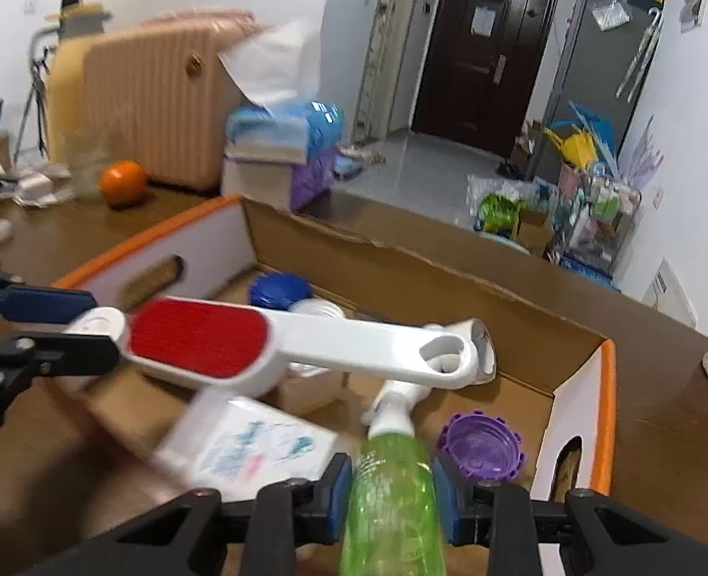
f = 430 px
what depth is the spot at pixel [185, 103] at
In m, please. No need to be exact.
about 0.47 m
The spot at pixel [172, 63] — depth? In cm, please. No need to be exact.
about 45 cm
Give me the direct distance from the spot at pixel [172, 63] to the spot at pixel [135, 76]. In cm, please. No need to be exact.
about 7 cm
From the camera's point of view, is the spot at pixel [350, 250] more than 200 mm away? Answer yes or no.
yes
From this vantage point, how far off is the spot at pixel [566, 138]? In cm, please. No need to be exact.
about 229 cm
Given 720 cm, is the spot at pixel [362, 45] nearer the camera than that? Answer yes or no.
yes
